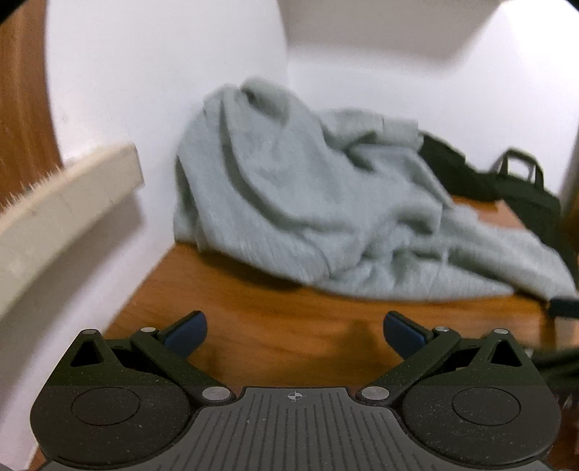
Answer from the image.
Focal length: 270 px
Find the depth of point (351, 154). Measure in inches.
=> 12.0 inches
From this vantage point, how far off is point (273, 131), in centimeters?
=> 22.9 centimeters
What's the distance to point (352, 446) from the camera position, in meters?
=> 0.038 meters
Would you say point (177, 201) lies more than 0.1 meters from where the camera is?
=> yes
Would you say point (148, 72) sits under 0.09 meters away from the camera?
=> no
